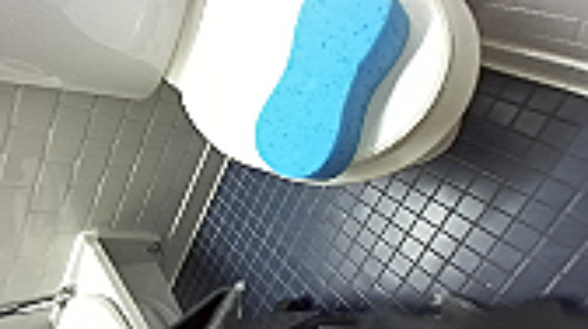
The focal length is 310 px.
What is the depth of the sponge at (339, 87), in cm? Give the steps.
Physical size ≈ 10.0 cm
Opposite edges: (288, 68), (370, 100)
Size in pixels = √((370 − 288)² + (100 − 68)²) = 88 px
Depth = focal length × physical size / size in pixels = 310 × 10.0 / 88 = 35.2 cm
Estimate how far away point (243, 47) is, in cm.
52.8
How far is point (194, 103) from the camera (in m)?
0.589
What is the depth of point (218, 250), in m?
1.183
